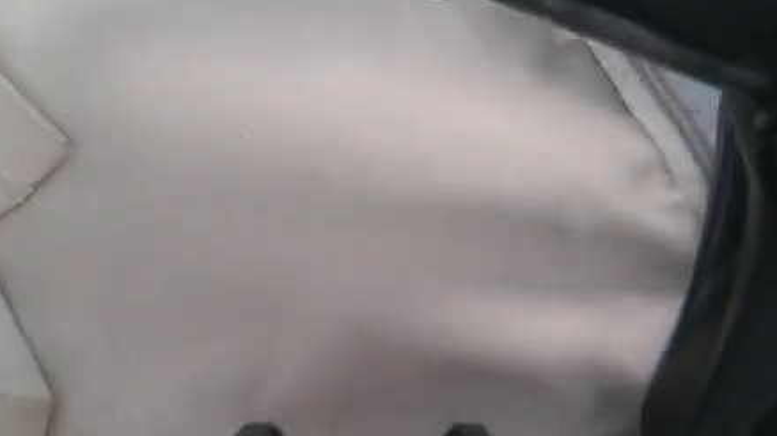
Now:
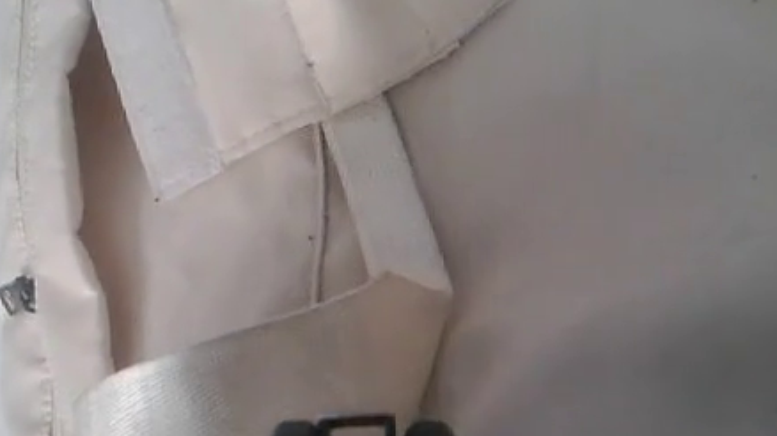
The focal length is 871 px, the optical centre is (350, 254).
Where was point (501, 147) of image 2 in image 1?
[79, 270]
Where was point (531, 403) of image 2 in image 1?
out of view
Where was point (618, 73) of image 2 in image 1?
[164, 201]
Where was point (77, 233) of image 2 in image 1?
out of view
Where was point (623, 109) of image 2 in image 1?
[171, 228]
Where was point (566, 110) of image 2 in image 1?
[128, 234]
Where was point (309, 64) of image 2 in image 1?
out of view
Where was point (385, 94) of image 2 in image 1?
out of view
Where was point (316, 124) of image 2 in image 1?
out of view
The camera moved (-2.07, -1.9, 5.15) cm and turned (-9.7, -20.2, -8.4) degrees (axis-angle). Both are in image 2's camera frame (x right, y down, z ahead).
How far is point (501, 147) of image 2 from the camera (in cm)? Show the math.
In image 1: (79, 270)
Lens distortion: small
With the camera's turn undone = (79, 270) rotated by (9.7, 20.2, 8.4) degrees = (404, 107)
Parallax in x = 404 - 501 = -97 px
Pixels from centre = 404 - 350 = 54 px
Depth = (focal length * move right - pixels from centre * move ahead) / parallax = (871 * (-2.07) - 54 * 5.15) / (-97) = (-1802.97 - 278.1) / (-97) = -2081.07 / (-97) = 21.5 cm
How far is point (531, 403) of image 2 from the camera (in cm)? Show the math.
In image 1: out of view, so can't triangulate
Depth by eye ~ 20.7 cm
